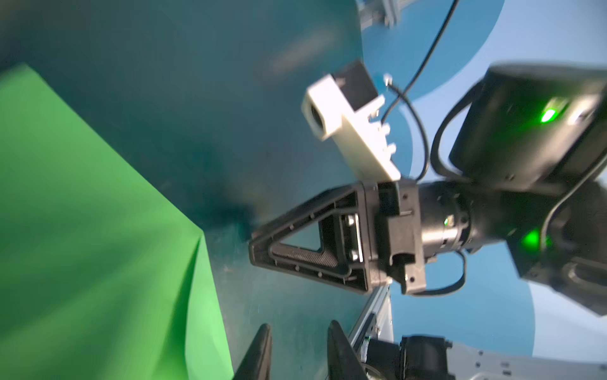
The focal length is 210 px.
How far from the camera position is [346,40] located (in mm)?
436

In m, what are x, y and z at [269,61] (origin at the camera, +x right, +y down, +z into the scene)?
(-0.033, -0.133, 0.222)

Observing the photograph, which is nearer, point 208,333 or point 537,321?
point 208,333

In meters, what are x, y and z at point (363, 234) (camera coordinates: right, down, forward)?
(0.039, 0.021, 0.133)

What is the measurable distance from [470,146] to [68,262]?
0.227 meters

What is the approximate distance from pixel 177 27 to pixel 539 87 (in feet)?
0.701

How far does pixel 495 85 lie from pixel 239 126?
0.176 metres

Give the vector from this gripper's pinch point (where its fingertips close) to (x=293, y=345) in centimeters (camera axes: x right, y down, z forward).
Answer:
(-0.7, 9.9, 13.7)

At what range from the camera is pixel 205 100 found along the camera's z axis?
6.17 inches

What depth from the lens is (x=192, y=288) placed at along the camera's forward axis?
0.142 meters

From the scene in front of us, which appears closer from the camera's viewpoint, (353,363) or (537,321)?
(353,363)

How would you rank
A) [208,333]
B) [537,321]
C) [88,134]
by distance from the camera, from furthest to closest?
[537,321], [208,333], [88,134]

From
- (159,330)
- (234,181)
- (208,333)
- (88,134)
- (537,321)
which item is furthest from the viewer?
(537,321)

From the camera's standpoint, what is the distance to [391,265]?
0.424 ft

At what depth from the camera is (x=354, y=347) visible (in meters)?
0.370

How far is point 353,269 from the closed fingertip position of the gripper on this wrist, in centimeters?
5.6

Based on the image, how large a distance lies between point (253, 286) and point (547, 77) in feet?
0.738

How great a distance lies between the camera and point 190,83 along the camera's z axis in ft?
0.486

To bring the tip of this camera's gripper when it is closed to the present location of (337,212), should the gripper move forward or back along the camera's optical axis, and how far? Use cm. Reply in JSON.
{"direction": "forward", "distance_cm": 4.3}

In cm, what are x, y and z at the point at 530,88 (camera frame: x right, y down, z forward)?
(11.9, -5.3, 11.0)

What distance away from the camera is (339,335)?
0.260 feet

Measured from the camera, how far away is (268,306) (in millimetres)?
202

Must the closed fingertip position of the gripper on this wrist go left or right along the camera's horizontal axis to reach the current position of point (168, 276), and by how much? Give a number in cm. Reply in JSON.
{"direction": "left", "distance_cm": 8.0}

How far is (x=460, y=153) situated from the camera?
146 mm

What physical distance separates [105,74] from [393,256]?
0.605ft

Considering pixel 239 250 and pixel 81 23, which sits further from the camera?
pixel 239 250

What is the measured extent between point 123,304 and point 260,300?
105 millimetres
